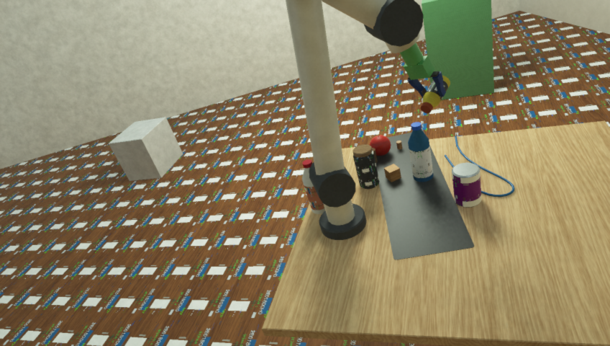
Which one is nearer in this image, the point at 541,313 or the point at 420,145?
the point at 541,313

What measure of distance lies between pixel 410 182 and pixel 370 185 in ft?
0.421

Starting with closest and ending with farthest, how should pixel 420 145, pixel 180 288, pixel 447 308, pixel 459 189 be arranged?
pixel 447 308 < pixel 459 189 < pixel 420 145 < pixel 180 288

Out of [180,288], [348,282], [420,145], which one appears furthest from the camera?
[180,288]

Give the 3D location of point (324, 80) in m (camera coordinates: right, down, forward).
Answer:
(0.048, -0.224, 1.029)

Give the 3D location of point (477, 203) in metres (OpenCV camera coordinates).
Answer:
(0.489, 0.087, 1.205)

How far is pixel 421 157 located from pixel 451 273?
41.4 centimetres

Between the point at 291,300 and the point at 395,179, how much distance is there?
1.838ft

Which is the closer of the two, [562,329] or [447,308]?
[562,329]

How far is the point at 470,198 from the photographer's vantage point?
1.192 m

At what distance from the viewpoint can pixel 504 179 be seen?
1.269m

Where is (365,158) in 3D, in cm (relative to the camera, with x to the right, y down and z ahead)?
(19.3, -4.7, 135.1)

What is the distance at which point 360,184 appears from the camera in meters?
1.419

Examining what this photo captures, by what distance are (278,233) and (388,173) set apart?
1073 millimetres

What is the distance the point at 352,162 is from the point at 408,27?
0.680 meters

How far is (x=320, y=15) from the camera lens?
3.162 feet

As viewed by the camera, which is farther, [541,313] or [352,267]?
[352,267]

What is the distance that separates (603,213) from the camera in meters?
1.067

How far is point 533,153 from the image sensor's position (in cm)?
135.1

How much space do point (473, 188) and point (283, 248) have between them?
4.101ft

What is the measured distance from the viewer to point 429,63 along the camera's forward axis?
1.085m

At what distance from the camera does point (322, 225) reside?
126.0 cm

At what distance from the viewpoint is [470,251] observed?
107.6 cm
